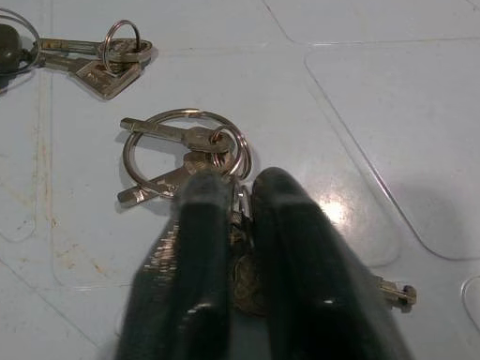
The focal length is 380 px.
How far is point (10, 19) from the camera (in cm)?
17.5
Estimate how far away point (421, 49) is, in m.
0.173
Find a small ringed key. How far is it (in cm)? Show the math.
Pixel: (195, 139)
Opposite edges: (121, 127), (231, 144)
Span in the image = sqrt((231 - 121)**2 + (144 - 127)**2) = 111 px
True span ~ 4.0 cm
Distance = focal length * true span / span in the image = 380 * 4.0 / 111 = 13.7 cm
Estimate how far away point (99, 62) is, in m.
0.154
